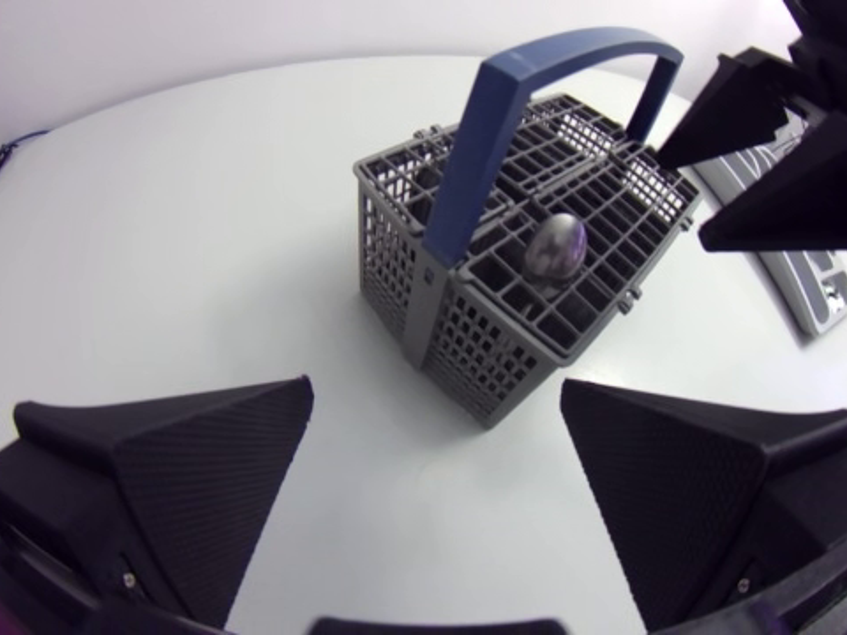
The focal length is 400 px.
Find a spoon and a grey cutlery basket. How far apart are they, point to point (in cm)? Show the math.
Spoon: pixel (556, 247), depth ≈ 16.2 cm
Grey cutlery basket: pixel (401, 265), depth ≈ 21.8 cm
Offset across the image ≈ 7.0 cm
Depth offset = 21.8 - 16.2 = 5.6 cm
Total distance = √(offset across the image² + depth offset²) = √(7.0² + 5.6²) = 9.0 cm
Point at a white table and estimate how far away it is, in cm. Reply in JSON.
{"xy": [154, 230], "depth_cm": 30.1}
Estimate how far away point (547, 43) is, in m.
0.120
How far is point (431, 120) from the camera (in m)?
0.454
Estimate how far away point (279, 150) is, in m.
0.383
